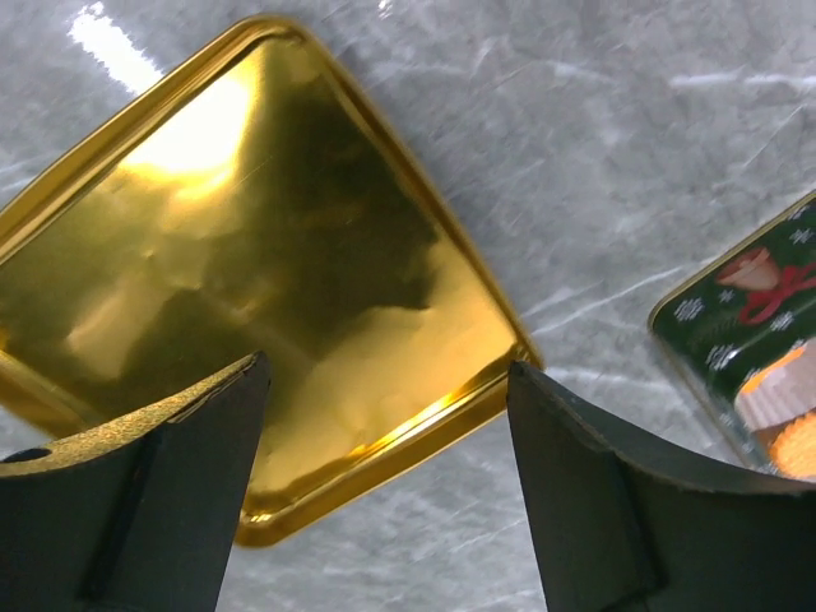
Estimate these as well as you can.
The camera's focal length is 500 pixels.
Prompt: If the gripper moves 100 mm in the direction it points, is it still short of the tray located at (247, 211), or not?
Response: nope

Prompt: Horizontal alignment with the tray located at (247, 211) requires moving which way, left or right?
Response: left

